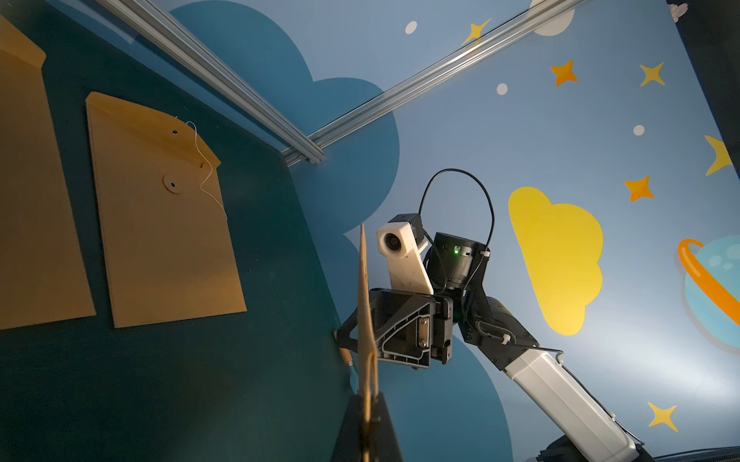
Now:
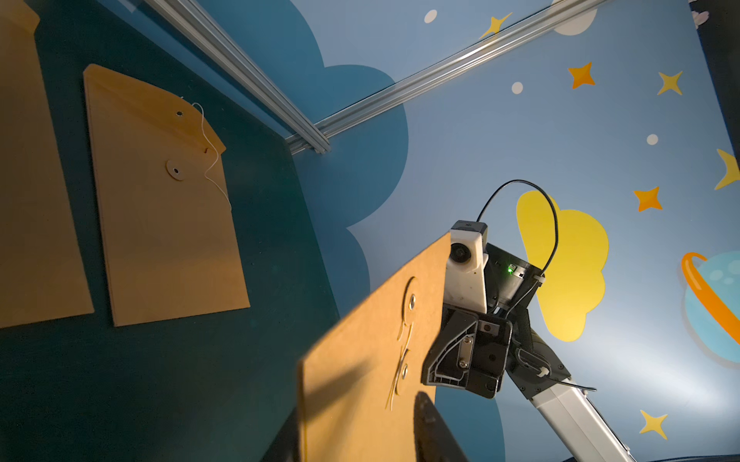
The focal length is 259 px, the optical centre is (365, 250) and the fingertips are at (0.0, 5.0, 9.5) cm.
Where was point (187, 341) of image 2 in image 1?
[185, 342]
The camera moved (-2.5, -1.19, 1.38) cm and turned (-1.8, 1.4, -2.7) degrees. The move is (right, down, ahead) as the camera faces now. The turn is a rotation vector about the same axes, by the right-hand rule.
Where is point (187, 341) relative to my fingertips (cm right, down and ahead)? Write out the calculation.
Same point in image 1: (185, 342)
Lens distortion: small
Without the rotation = (185, 342) rotated by (1.8, -1.4, 2.7) degrees = (173, 326)
Shift in y = 326 - 341 = -15 px
Pixels from centre = 326 - 250 = 76 px
Depth = (focal length · move down - pixels from centre · move ahead) / shift = (259 · (-1.19) - 76 · 1.38) / (-15) = (-308.21 - 104.88) / (-15) = -413.09 / (-15) = 27.5 cm
Right of the camera ≈ -18.9 cm
Down from the camera ≈ 8.9 cm
From the fingertips = (right, down, depth) - fingertips = (-18.9, 8.9, 27.5) - (0.0, 5.0, 9.5) = (-18.9, 3.9, 18.0) cm
Would the fingertips close on that exact spot? no
